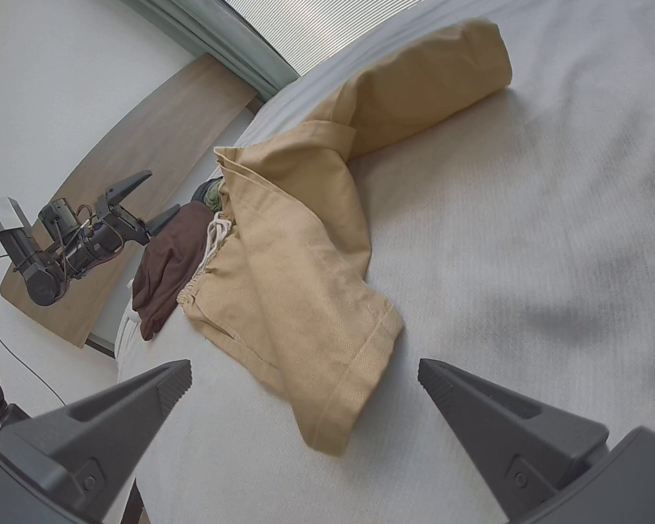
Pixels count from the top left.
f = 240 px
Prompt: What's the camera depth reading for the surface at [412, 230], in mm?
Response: 149

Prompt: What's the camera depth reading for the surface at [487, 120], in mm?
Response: 149

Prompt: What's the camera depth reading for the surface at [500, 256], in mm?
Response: 106

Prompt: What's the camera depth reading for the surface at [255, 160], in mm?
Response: 191

